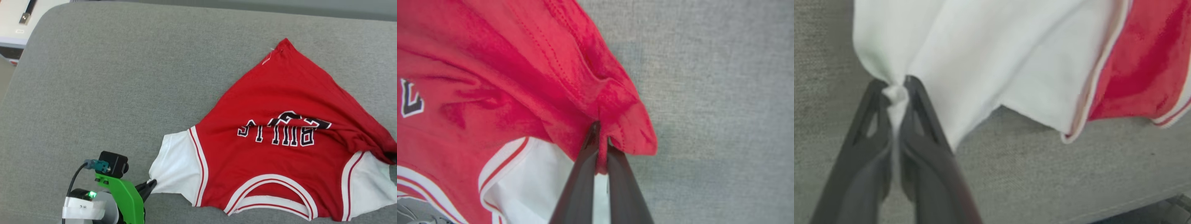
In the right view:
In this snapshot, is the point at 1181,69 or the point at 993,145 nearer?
the point at 993,145

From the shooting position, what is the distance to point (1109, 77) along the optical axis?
191 millimetres

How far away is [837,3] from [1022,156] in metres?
0.104

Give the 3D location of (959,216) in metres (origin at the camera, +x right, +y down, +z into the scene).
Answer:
(-0.006, 0.018, 0.070)

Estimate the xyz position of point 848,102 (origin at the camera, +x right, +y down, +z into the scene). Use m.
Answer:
(-0.052, -0.003, 0.133)

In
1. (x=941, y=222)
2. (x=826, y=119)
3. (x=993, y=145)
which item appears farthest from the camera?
(x=993, y=145)

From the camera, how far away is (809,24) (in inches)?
4.69

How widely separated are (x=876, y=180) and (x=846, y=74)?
7.0 centimetres

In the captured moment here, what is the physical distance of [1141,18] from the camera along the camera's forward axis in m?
0.194

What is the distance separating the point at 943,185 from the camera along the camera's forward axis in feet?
0.242

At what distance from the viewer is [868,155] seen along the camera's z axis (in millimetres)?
76

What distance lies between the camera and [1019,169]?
181mm

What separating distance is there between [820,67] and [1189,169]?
0.694ft

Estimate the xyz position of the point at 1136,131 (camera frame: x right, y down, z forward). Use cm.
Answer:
(6.8, 0.8, 21.3)

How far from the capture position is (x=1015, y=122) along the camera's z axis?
0.174m

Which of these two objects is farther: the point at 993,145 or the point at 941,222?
the point at 993,145

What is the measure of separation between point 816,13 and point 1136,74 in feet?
0.485

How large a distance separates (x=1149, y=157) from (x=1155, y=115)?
0.031 m

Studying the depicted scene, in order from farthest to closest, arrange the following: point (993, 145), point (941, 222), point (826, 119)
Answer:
point (993, 145), point (826, 119), point (941, 222)

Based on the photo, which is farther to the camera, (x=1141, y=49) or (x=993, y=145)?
(x=1141, y=49)

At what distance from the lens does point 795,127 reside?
0.408ft

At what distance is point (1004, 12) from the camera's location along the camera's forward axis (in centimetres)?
14.6

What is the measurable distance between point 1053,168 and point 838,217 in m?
0.139
